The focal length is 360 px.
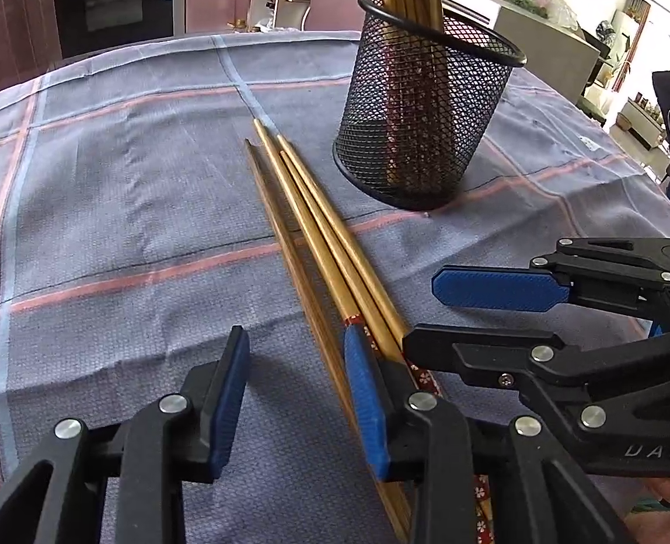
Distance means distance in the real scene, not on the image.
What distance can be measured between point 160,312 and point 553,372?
13.7cm

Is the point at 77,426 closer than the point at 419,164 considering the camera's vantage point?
Yes

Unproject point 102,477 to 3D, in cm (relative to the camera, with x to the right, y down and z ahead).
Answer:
(-5.1, 4.9, 6.0)

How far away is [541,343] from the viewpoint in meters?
0.100

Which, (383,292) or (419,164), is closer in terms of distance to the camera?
(383,292)

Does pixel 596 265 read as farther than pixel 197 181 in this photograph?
No

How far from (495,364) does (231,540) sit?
0.099 metres

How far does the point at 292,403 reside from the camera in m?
0.121

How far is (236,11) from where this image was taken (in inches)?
71.94

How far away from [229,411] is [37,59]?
7.701ft

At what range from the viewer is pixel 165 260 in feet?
0.467

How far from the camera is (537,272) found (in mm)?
132

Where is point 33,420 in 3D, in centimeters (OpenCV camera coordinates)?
(-10.5, 5.7, 8.6)

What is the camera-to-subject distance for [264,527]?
0.305ft

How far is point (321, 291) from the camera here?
149 millimetres

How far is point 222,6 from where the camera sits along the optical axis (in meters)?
1.764

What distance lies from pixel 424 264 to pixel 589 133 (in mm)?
399

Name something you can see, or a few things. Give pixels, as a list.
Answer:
- black mesh cup [421, 112]
